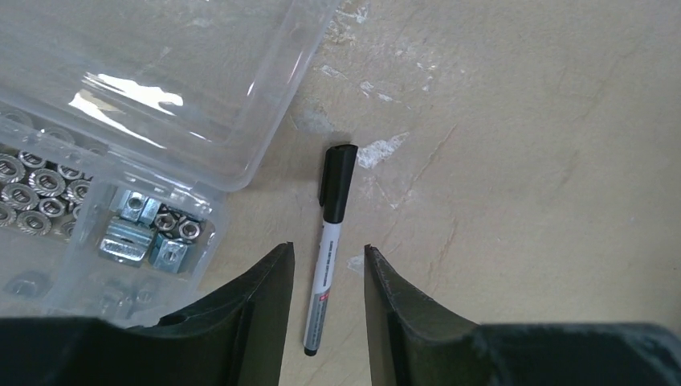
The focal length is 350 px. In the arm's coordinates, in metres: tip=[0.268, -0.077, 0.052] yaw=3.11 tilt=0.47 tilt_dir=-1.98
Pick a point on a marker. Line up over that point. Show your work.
Marker: pixel (341, 154)
Where the gripper would land: (316, 210)
Gap right in the picture ≈ 0.012 m
Gap up in the picture ≈ 0.033 m
Picture right, in the arm's axes = (cos(yaw), sin(yaw)) = (cos(3.11), sin(3.11)) = (-1.000, 0.032)
Picture up, in the arm's axes = (-sin(yaw), cos(yaw)) = (-0.032, -1.000)
Move = gap right * picture right + gap up * picture up = 0.012 * (-1.000, 0.032) + 0.033 * (-0.032, -1.000) = (-0.013, -0.033) m
Target = tip + move = (0.268, -0.077) + (-0.013, -0.033) = (0.255, -0.110) m
Distance to move = sqrt((-0.013)^2 + (-0.033)^2) = 0.035 m
Lined up before moving (within 0.02 m)? 0.035 >= 0.02, so no
